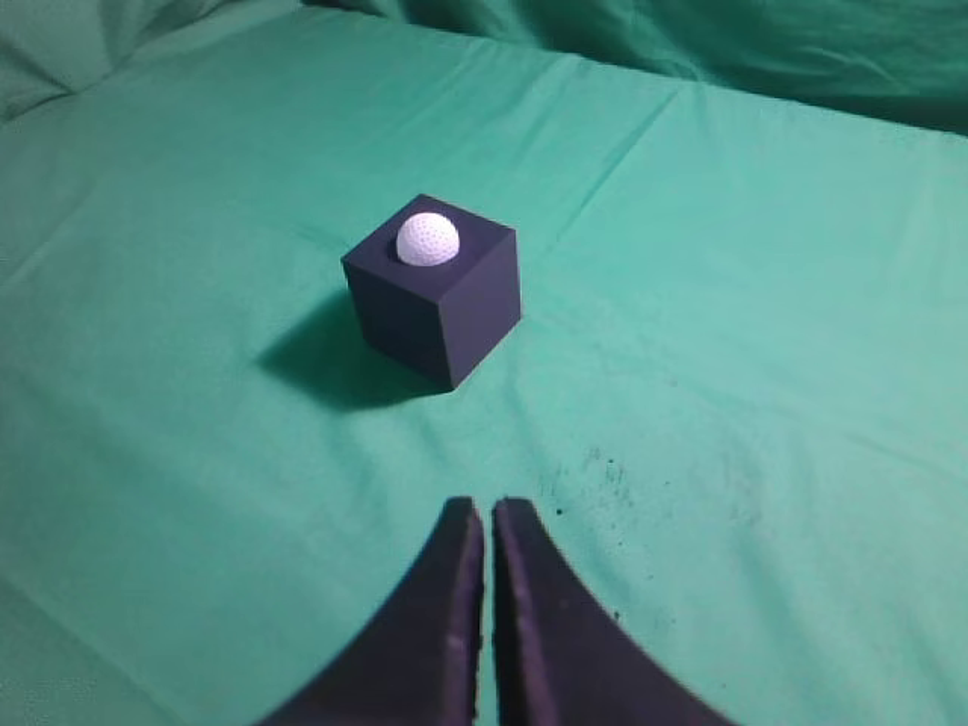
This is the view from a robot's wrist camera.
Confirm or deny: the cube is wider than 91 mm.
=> yep
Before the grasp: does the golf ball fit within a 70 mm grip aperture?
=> yep
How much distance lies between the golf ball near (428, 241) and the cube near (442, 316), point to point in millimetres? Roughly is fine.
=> 50 mm
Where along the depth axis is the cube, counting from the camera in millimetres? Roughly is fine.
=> 446 mm
